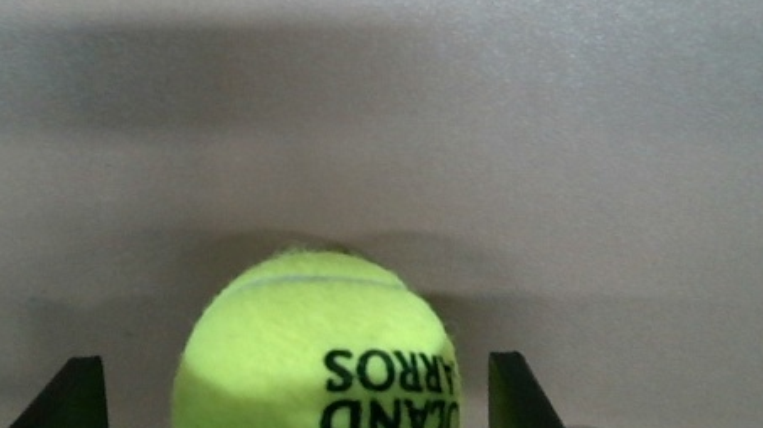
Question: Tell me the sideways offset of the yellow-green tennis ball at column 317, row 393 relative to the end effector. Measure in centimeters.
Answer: right 0.6 centimetres

